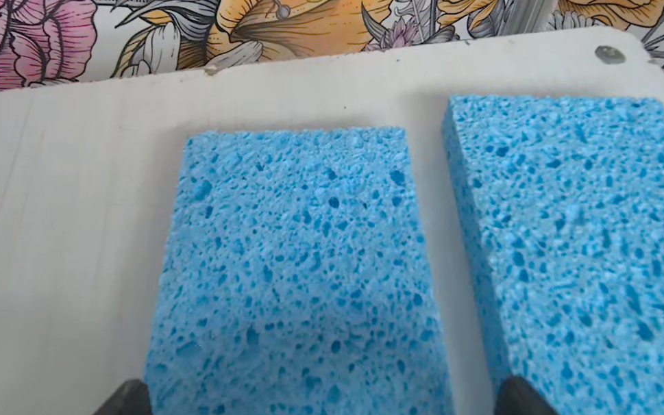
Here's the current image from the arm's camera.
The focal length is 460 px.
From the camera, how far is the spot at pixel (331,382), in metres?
0.114 m
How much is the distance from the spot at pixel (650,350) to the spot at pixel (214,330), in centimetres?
10.7 cm
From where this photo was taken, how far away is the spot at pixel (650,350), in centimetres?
11.9 cm
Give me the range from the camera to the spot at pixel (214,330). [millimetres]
119 mm
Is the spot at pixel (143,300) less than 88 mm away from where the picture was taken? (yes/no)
no
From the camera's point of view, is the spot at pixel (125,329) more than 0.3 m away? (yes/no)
no
